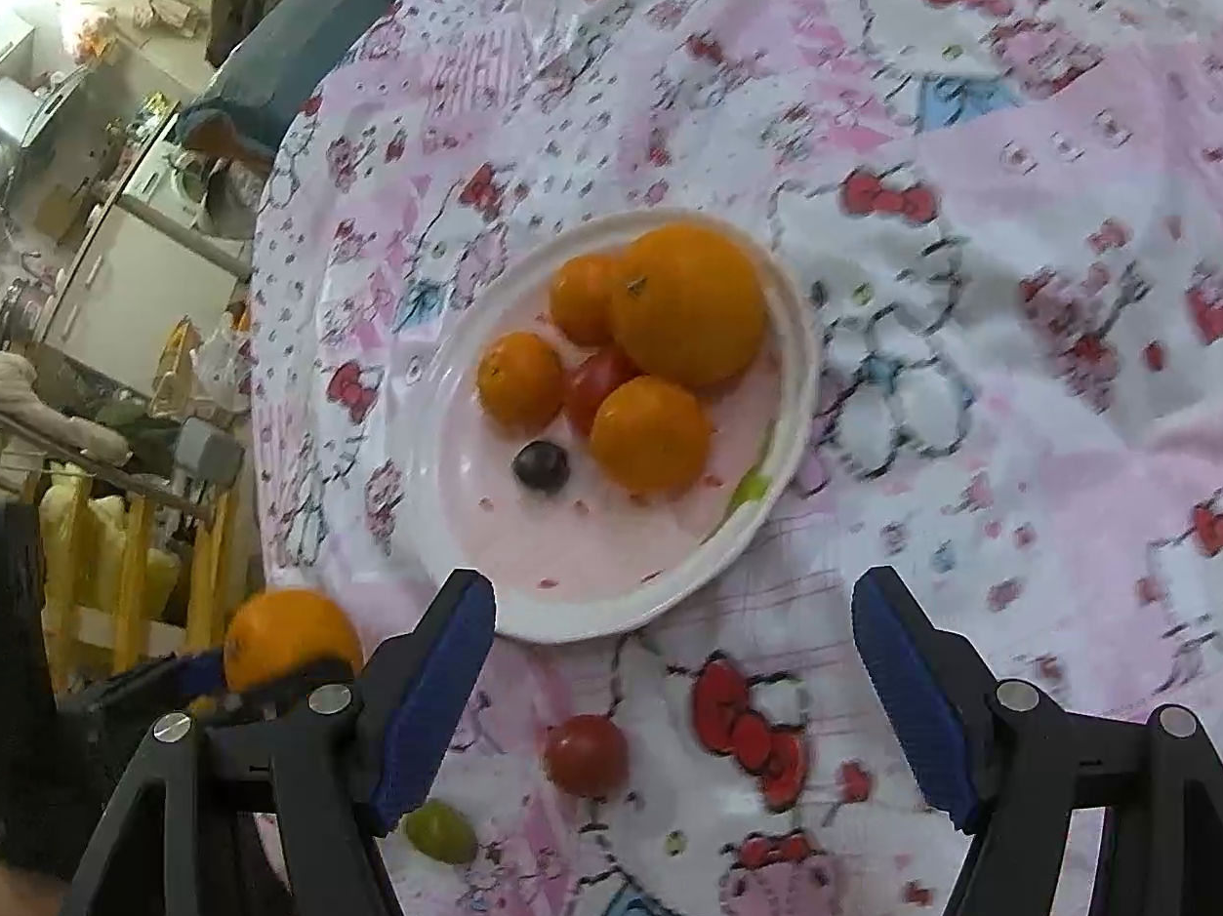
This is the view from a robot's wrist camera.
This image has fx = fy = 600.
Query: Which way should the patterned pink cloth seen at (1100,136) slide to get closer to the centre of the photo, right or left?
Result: left
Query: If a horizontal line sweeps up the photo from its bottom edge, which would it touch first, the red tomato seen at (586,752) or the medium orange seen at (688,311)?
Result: the red tomato
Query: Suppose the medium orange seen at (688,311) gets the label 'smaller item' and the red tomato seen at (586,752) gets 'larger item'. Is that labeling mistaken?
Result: yes
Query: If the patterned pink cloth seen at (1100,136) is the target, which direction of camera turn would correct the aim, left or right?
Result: right
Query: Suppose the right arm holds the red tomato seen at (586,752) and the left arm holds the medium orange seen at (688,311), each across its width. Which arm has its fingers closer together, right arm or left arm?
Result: right arm
